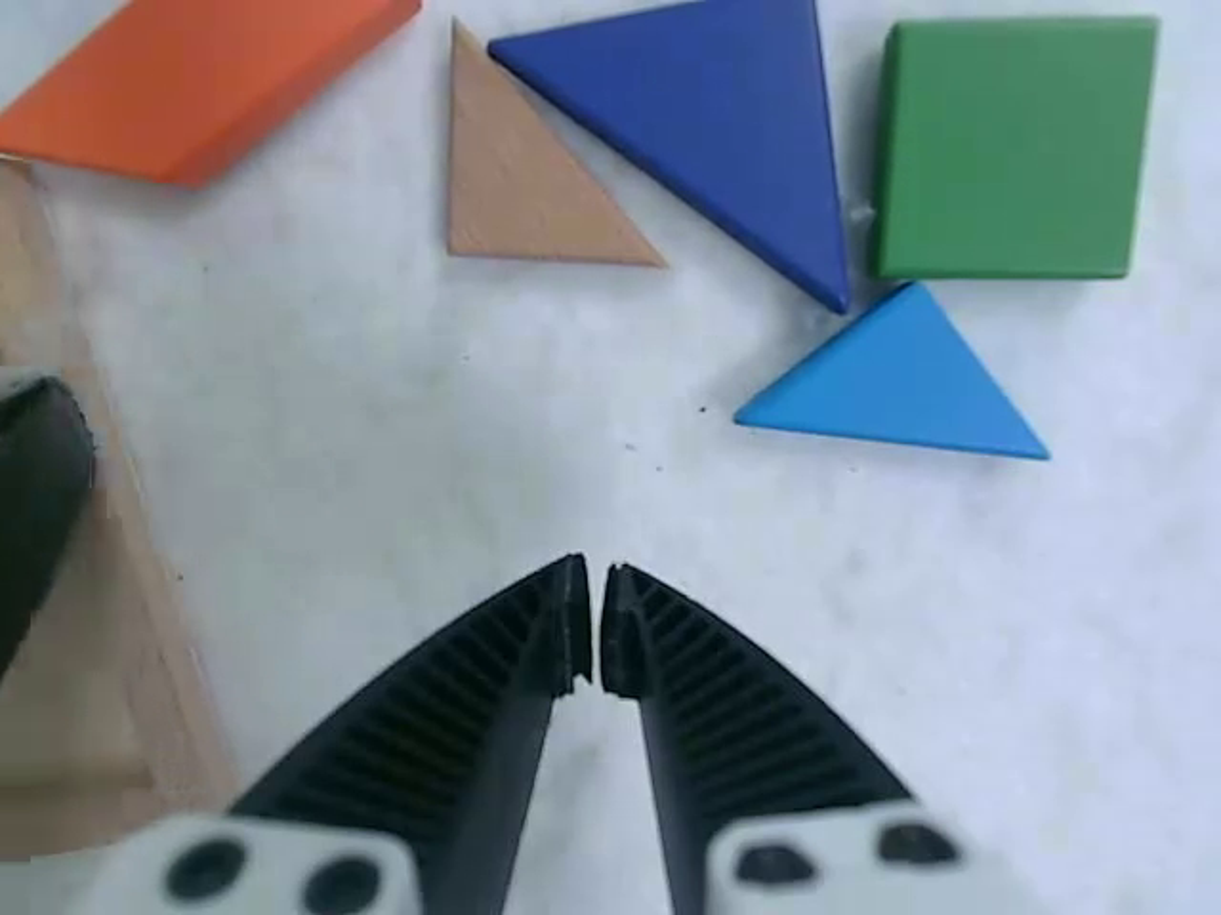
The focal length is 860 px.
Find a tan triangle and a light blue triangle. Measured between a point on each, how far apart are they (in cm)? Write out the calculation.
Tan triangle: pixel (516, 191), depth ~ 13.1 cm
Light blue triangle: pixel (899, 380), depth ~ 13.1 cm
Offset across the image ~ 6.5 cm
Depth offset = 13.1 - 13.1 = 0.0 cm
Total distance = sqrt(offset across the image**2 + depth offset**2) = sqrt(6.5**2 + 0.0**2) = 6.5 cm
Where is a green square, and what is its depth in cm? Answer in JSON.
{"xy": [1014, 143], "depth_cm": 12.2}
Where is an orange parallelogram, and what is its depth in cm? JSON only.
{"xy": [191, 77], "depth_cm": 12.8}
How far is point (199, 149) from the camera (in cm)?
13.1
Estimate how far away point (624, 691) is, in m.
0.115
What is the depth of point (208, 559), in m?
0.154
